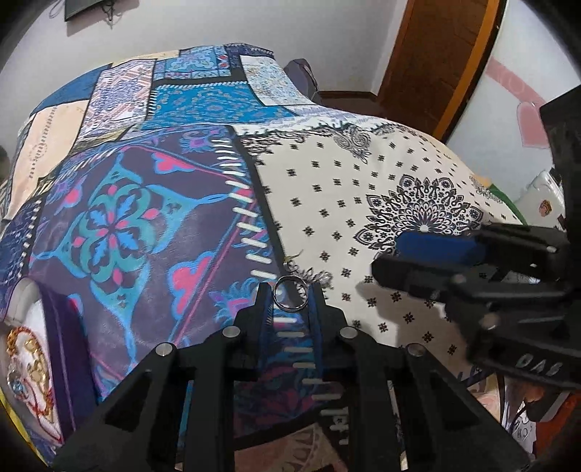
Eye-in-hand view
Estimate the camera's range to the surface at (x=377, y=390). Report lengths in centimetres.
Close to 4.9 centimetres.
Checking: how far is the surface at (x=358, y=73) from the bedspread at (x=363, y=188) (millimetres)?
Straight line: 1965 millimetres.
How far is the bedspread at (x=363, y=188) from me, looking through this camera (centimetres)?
I'd say 18.1 centimetres.
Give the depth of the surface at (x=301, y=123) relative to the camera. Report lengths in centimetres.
Close to 23.3 centimetres.
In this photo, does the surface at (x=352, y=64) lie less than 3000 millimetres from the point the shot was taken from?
Yes
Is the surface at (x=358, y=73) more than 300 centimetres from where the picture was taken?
No
